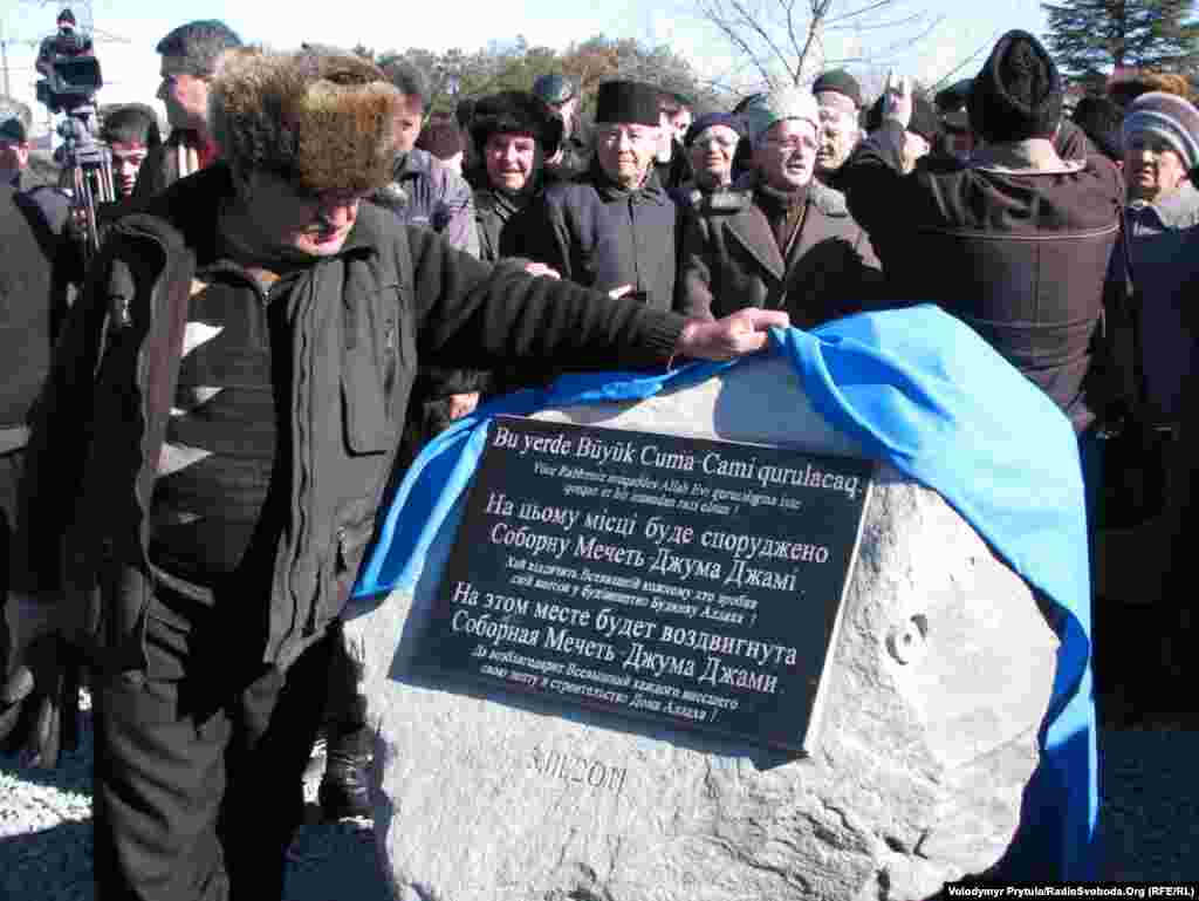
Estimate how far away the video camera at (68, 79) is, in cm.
531.6
